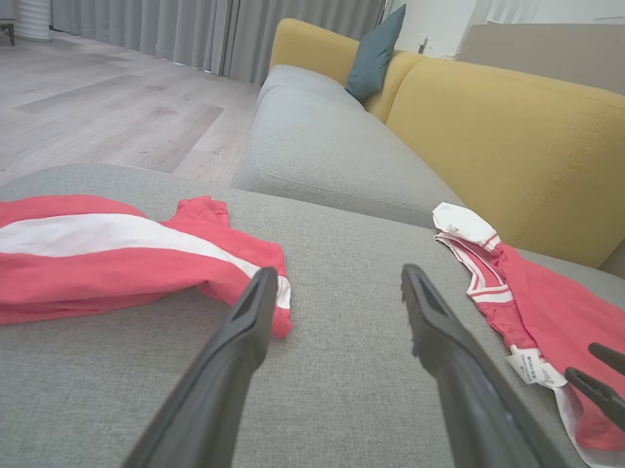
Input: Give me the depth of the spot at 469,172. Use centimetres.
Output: 85.7
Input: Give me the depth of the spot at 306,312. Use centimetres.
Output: 25.9
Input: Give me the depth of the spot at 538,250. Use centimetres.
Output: 67.1
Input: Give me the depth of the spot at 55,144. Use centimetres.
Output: 119.9
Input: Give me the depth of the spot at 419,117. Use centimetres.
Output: 124.6
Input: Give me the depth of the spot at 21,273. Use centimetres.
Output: 20.0
